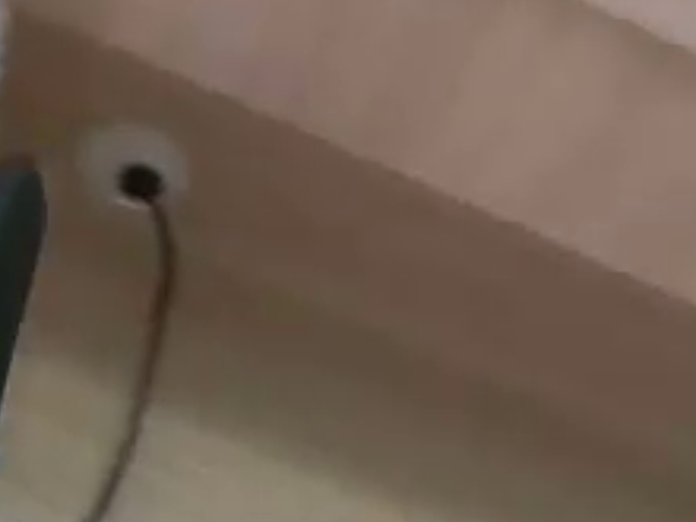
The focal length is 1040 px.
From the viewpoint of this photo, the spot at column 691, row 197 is five hundred forty-seven millimetres away.
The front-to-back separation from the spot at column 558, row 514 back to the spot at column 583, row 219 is ninety-five millimetres.
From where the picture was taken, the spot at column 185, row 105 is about five hundred fifty millimetres away.
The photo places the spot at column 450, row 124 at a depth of five hundred forty-three millimetres.
